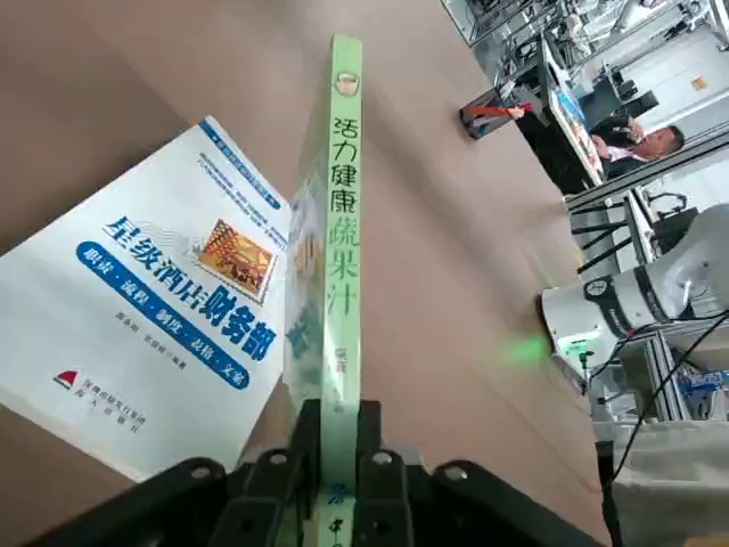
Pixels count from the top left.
what depth is the spot at pixel x=518, y=434 at -> Around 66.7 cm
what depth is the spot at pixel x=342, y=345 at -> Around 14.2 cm
what depth is the spot at pixel x=222, y=165 at -> Around 34.9 cm
what depth is the spot at pixel x=46, y=424 at -> Around 24.6 cm
what depth is the spot at pixel x=689, y=479 at -> Around 83.3 cm
what depth is the spot at pixel x=399, y=169 at -> Around 67.1 cm
At what distance from the camera does the spot at pixel x=264, y=382 appear? -> Around 31.2 cm
